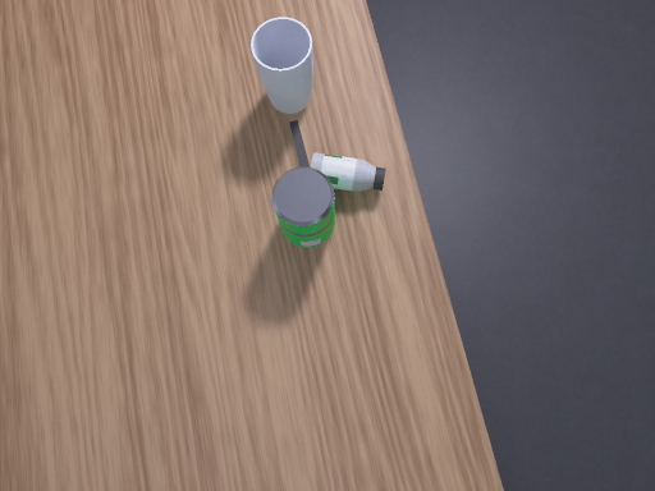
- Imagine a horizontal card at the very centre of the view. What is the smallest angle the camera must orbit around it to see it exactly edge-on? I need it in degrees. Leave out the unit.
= 76
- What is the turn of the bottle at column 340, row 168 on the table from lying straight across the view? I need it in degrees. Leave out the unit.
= 10
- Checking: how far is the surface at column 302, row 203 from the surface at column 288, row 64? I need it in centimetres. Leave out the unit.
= 25.2
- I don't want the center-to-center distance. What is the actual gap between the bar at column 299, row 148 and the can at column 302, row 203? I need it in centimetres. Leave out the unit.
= 3.7
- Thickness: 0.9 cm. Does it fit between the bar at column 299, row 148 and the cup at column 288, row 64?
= yes
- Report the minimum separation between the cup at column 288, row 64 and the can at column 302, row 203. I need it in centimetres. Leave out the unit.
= 12.2
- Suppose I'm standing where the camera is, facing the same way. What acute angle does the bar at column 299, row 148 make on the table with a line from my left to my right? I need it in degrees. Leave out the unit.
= 76
